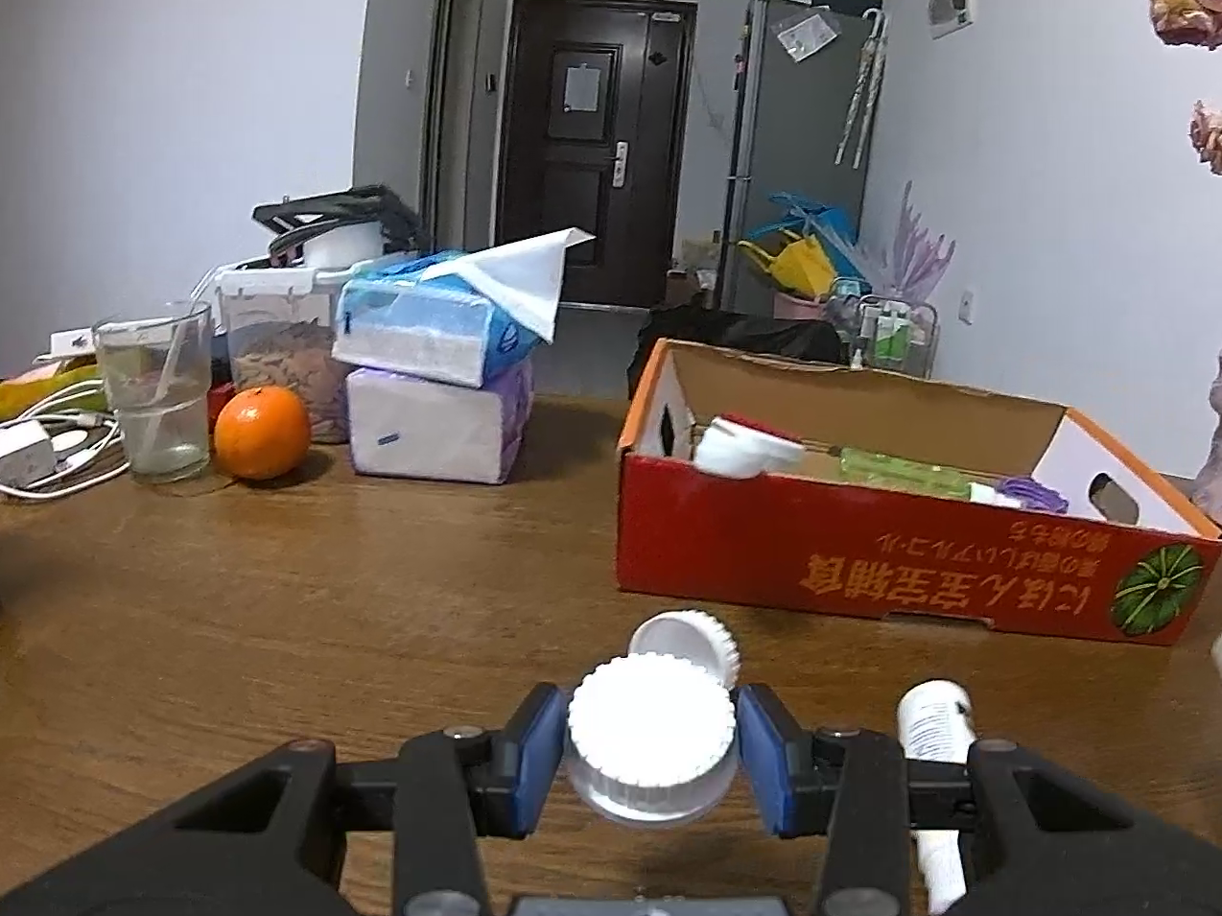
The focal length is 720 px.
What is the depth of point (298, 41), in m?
2.017
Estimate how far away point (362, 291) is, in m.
0.393
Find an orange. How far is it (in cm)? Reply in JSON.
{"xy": [261, 429], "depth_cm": 39.7}
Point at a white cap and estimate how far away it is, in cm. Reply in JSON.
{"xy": [649, 723], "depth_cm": 13.5}
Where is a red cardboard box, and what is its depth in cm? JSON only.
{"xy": [810, 541], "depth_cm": 32.6}
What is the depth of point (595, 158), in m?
4.299
